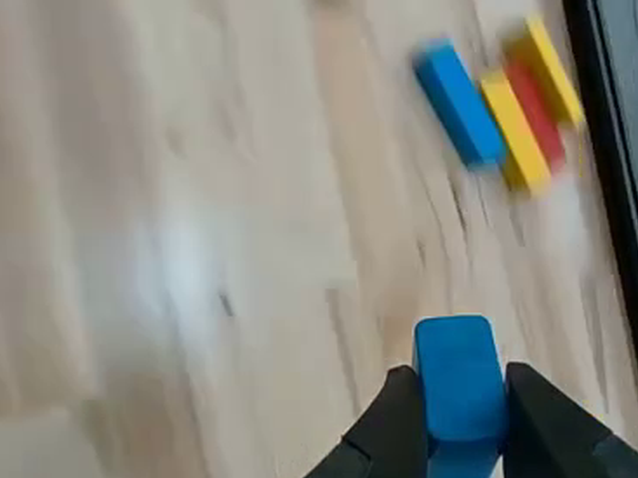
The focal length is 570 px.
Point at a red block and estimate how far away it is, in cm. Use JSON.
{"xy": [525, 87], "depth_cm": 38.0}
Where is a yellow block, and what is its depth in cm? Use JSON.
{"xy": [525, 165], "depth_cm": 37.0}
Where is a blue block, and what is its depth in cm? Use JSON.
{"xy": [463, 113], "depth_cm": 34.4}
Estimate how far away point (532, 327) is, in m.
0.377
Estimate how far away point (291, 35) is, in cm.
29.9
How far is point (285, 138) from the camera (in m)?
0.290
